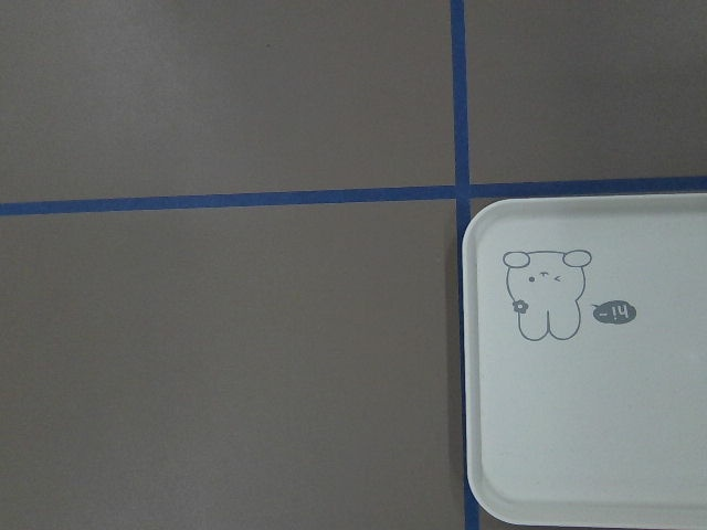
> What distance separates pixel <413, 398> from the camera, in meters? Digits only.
0.371
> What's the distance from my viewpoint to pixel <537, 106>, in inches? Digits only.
14.6
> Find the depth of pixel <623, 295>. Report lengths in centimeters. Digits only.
35.5
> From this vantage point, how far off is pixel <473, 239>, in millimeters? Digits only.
364
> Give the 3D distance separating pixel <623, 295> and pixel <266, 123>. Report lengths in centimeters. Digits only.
28.7
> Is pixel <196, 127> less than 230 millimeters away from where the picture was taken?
no
